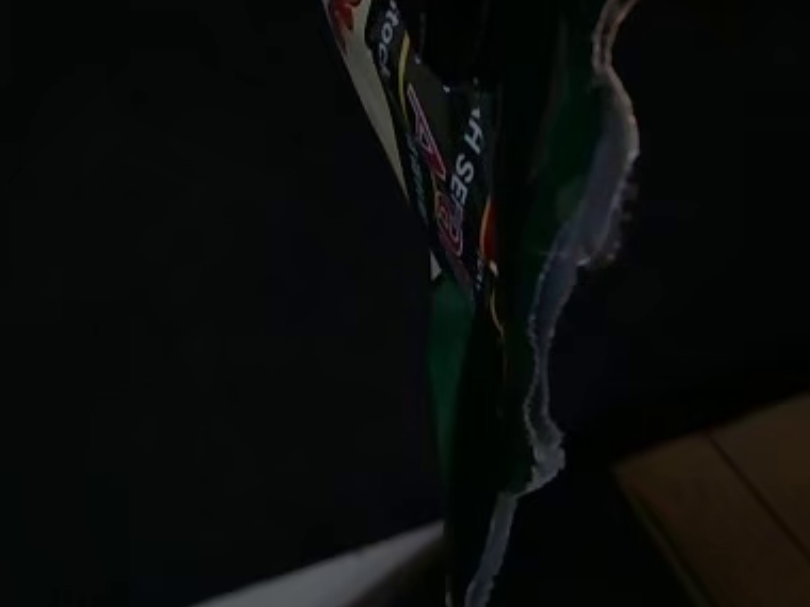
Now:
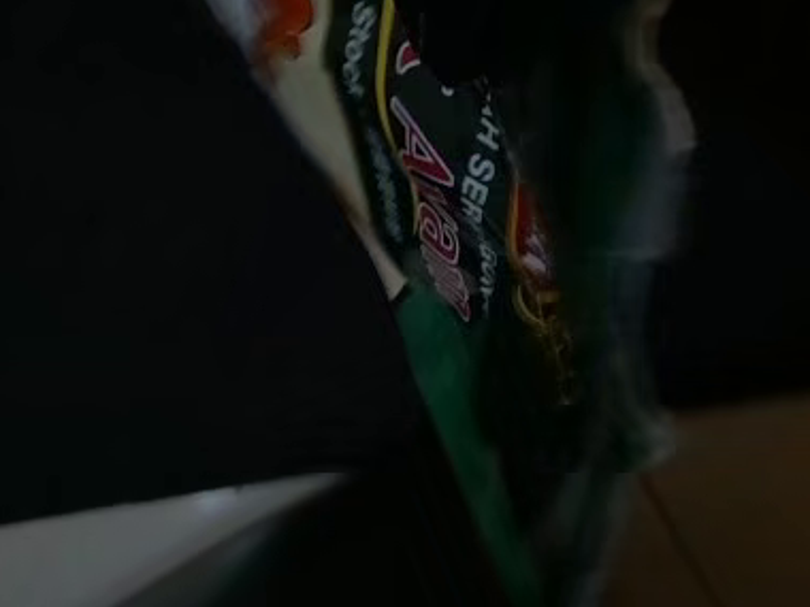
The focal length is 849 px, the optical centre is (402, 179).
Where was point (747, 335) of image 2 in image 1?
[782, 336]
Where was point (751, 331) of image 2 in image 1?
[785, 331]
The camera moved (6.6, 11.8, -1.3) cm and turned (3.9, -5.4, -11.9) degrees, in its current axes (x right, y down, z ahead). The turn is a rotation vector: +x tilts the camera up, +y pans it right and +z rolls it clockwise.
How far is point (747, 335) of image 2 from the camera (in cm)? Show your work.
Same point in image 1: (782, 336)
Lens distortion: small
Corrected for the turn = (782, 336) rotated by (-3.9, 5.4, 11.9) degrees = (840, 494)
Parallax in y = 494 - 335 = 159 px
Pixels from centre = 494 - 179 = 315 px
Depth = (focal length * move down - pixels from centre * move ahead) / parallax = (849 * 11.8 - 315 * (-1.3)) / 159 = (10018.2 - (-409.5)) / 159 = 10427.7 / 159 = 65.6 cm
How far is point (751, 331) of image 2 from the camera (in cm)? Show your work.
Same point in image 1: (785, 331)
Lens distortion: small
Corrected for the turn = (785, 331) rotated by (-3.9, 5.4, 11.9) degrees = (844, 490)
Parallax in y = 490 - 331 = 159 px
Pixels from centre = 490 - 179 = 311 px
Depth = (focal length * move down - pixels from centre * move ahead) / parallax = (849 * 11.8 - 311 * (-1.3)) / 159 = (10018.2 - (-404.3)) / 159 = 10422.5 / 159 = 65.6 cm
